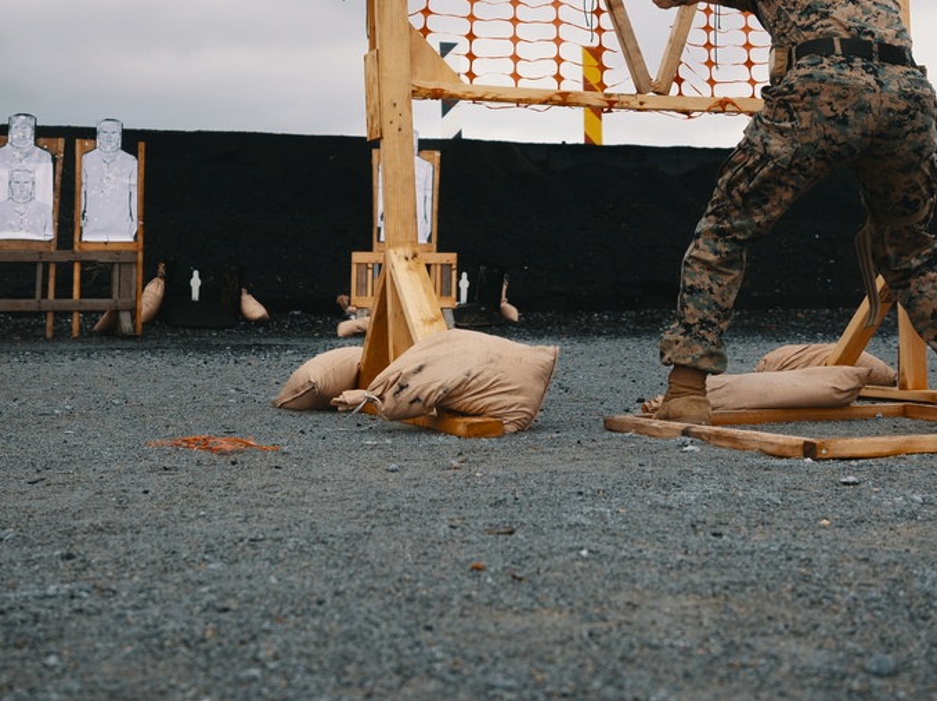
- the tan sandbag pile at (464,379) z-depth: 4.5 meters.
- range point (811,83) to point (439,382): 1.3 meters.
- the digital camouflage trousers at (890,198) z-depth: 4.3 meters.
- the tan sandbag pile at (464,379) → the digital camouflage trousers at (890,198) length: 1.3 meters.
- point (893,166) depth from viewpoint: 4.3 meters.
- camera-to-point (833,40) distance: 4.2 meters.
